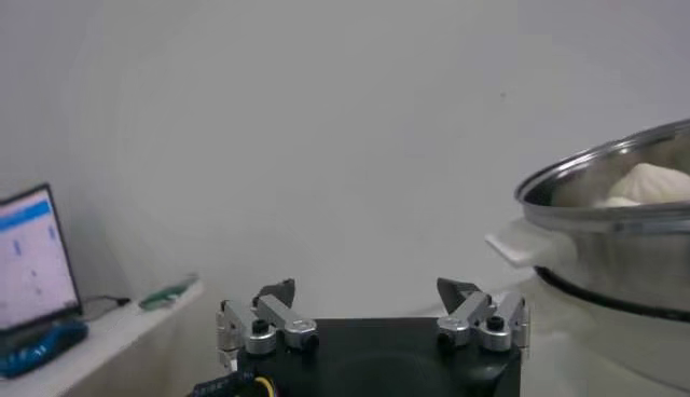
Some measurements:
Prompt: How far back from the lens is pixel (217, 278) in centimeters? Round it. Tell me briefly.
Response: The image puts pixel (217, 278) at a depth of 70 cm.

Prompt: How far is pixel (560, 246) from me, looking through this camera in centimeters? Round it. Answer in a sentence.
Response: The distance from the camera to pixel (560, 246) comes out to 26 cm.

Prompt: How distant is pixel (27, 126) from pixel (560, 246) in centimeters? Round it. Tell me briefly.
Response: The distance separating pixel (560, 246) and pixel (27, 126) is roughly 95 cm.

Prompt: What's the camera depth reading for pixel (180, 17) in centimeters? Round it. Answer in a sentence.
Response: Seen from the camera, pixel (180, 17) lies at a depth of 64 cm.

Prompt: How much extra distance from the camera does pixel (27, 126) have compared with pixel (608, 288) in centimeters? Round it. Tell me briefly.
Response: The extra depth of pixel (27, 126) over pixel (608, 288) is 48 cm.

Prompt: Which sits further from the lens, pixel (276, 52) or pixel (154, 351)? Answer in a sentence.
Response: Comparing pixel (276, 52) and pixel (154, 351), the more distant object is pixel (154, 351).

